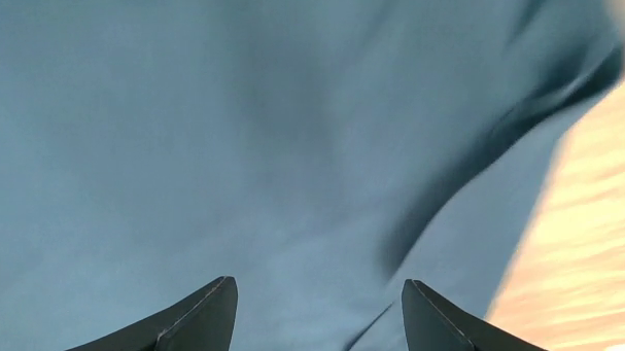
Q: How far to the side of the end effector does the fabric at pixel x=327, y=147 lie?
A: right by 5 millimetres
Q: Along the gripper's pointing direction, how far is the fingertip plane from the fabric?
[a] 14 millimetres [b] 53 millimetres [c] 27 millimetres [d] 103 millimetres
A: d
